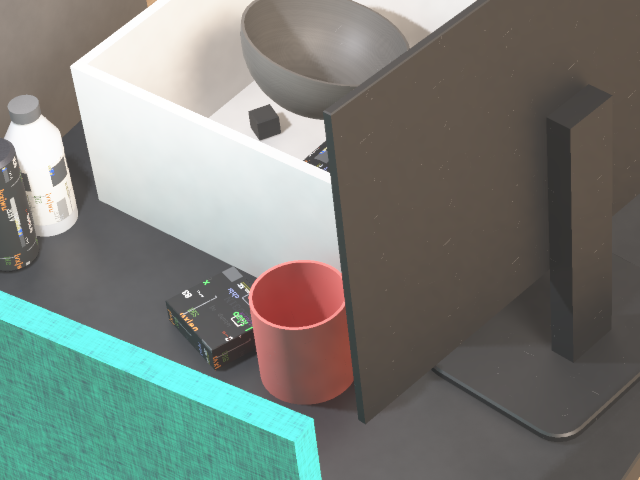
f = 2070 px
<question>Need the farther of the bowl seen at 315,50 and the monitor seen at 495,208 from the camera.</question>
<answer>The bowl.</answer>
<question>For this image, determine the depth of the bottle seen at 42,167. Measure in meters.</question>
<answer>About 2.01 meters.</answer>
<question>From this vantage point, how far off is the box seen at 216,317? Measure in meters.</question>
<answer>About 1.91 meters.</answer>
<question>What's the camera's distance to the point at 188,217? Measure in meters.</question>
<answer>About 2.01 meters.</answer>
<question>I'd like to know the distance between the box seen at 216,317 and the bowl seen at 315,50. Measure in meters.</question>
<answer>About 0.30 meters.</answer>
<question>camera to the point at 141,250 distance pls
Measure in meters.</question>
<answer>About 2.03 meters.</answer>
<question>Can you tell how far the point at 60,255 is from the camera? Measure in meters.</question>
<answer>About 2.04 meters.</answer>
